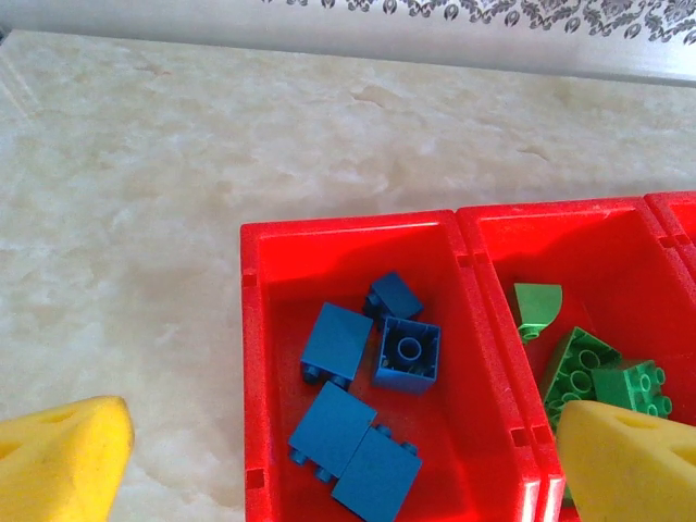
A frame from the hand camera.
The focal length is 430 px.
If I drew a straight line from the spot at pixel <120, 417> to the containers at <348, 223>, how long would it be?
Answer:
About 6.4in.
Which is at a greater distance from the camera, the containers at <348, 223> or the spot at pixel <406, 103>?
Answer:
Probably the spot at pixel <406, 103>.
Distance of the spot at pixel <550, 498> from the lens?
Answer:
Maybe 7.1in.
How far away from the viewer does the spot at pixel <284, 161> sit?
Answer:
Roughly 14.1in from the viewpoint.
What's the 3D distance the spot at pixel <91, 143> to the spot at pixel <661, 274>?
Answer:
Just about 16.6in.
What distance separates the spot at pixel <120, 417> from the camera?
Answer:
3.5in or so.
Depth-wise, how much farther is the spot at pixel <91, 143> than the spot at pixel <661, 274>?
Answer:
The spot at pixel <91, 143> is farther by 4.5in.
